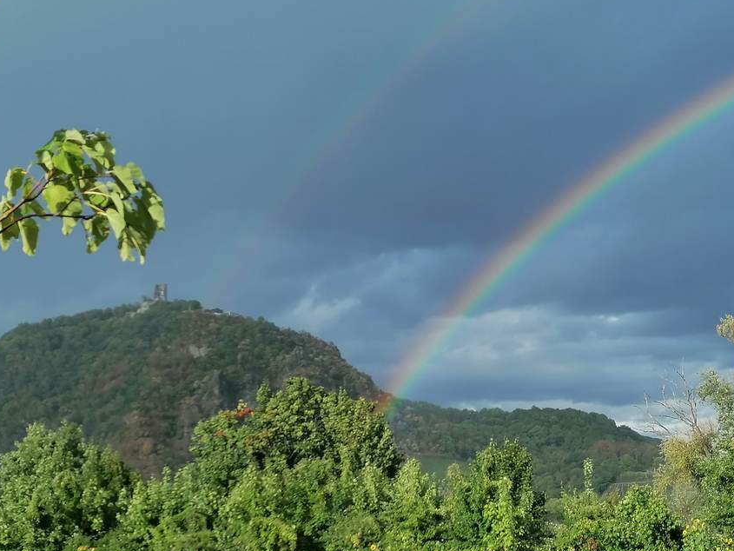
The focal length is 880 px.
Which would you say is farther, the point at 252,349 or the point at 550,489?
the point at 252,349

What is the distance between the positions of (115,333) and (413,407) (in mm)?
22025

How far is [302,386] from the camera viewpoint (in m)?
33.3

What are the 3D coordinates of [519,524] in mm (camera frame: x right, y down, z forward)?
(3246, 5316, 18551)

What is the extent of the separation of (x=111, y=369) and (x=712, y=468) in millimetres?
45679

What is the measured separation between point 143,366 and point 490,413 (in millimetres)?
23015

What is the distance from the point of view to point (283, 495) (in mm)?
20099

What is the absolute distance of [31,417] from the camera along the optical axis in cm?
5528

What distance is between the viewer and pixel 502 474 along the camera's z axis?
2068cm

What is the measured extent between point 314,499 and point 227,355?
38.9 m

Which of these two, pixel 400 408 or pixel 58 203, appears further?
pixel 400 408

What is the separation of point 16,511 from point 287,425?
11968 mm

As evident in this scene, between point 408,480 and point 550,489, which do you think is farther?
point 550,489

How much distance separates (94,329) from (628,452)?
3913 centimetres

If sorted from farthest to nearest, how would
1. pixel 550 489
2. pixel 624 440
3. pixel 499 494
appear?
pixel 624 440
pixel 550 489
pixel 499 494

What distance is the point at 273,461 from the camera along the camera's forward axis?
91.8 ft

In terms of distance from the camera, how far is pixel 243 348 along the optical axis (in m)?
59.4

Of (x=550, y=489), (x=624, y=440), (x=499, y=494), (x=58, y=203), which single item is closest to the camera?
(x=58, y=203)

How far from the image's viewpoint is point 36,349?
6291 cm

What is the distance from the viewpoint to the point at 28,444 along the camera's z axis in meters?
22.5

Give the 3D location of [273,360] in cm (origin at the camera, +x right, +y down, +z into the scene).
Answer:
(-621, 563, 5862)

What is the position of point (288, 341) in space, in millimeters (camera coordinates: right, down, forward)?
(-5364, 4533, 60844)

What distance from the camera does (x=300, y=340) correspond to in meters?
61.4
